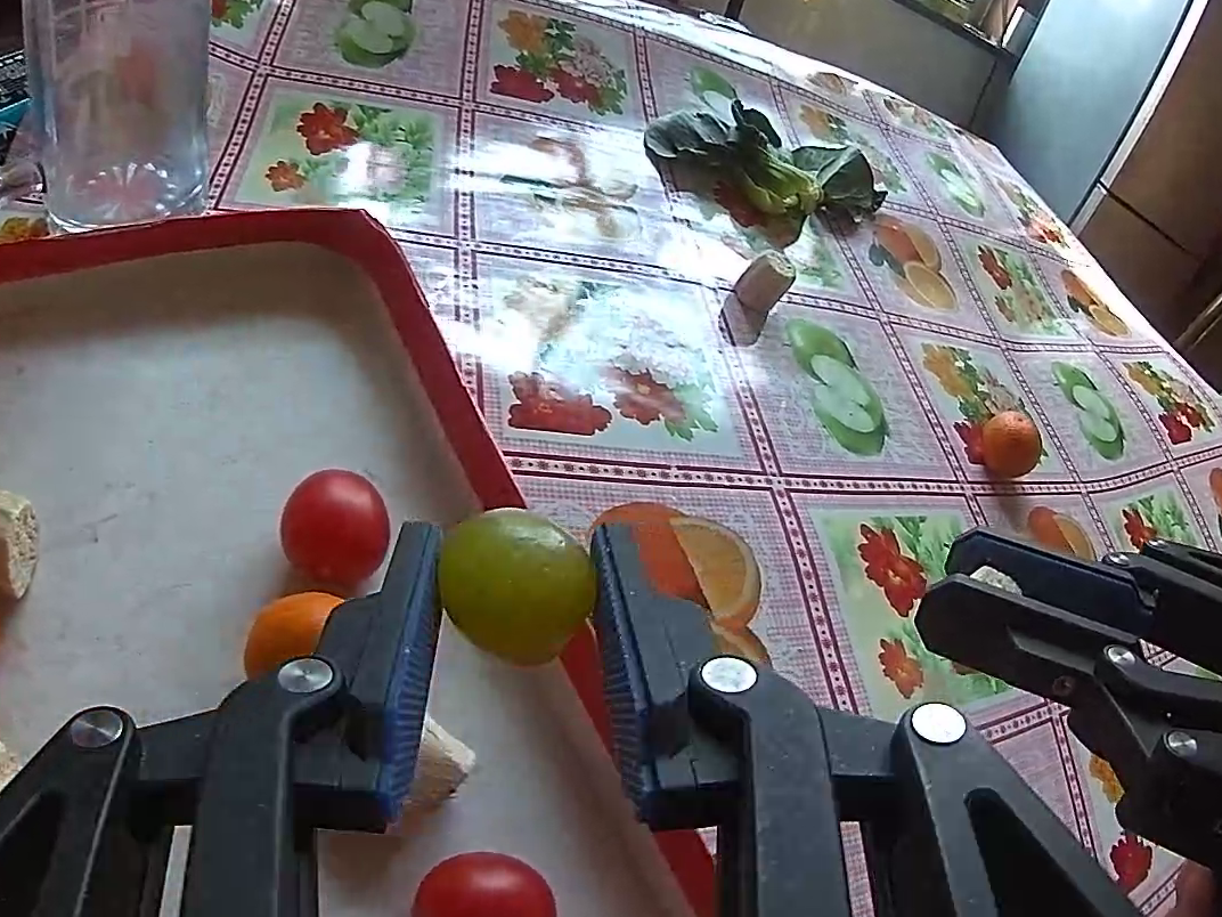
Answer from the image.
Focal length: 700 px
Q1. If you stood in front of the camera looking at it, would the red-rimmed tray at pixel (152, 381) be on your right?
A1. Yes.

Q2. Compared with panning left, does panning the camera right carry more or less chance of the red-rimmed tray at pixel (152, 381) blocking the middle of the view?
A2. Less.

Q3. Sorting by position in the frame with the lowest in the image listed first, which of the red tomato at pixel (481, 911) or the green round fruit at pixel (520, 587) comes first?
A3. The red tomato.

